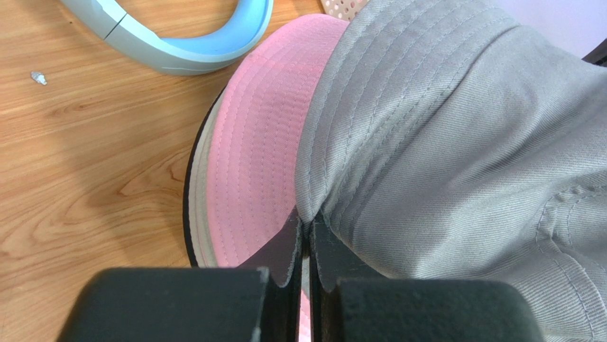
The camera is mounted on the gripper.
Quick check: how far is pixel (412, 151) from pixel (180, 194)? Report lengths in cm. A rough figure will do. The actual distance between pixel (412, 151) and pixel (180, 194) is close to 20 cm.
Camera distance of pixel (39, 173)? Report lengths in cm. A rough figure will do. Seen from the camera, pixel (39, 173) lies at a depth of 20 cm.
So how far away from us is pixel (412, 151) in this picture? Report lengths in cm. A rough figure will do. The camera sees pixel (412, 151) at a depth of 12 cm.
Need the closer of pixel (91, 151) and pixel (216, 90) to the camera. Depth-wise, of pixel (91, 151) and pixel (216, 90), the nearer is pixel (91, 151).
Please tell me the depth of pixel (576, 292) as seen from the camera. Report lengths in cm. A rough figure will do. The camera is separated from pixel (576, 292) by 10 cm.
